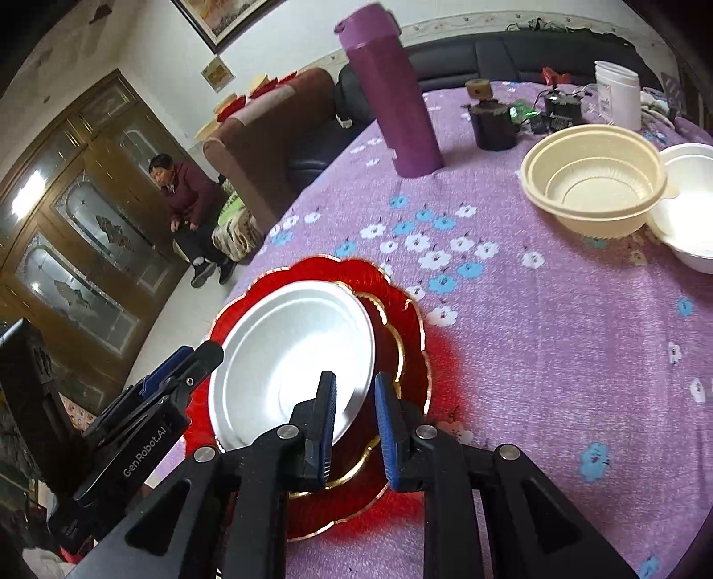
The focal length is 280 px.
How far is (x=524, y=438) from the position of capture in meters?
0.121

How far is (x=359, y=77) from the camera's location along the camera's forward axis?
22.1 cm

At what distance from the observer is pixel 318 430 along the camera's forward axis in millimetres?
82

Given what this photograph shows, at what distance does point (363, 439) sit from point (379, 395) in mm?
53

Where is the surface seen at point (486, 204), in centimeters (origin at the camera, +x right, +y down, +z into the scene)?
(13.1, -10.0, 23.0)

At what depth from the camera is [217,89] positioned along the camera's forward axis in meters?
1.627

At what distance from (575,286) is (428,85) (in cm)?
141.4

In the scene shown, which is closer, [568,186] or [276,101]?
[568,186]

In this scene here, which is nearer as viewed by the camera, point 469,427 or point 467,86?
point 469,427

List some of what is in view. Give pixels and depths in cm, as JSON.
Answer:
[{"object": "table", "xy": [557, 334], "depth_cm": 14.2}]

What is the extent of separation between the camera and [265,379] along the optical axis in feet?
0.631

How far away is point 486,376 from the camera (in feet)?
0.504

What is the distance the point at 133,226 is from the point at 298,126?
2.173 m

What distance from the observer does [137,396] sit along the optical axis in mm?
149

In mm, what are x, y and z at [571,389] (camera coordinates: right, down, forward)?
(133, 50, 120)

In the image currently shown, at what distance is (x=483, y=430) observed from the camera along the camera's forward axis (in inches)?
5.35

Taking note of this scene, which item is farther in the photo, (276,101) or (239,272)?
(239,272)

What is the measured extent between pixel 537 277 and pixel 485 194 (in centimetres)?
11.4
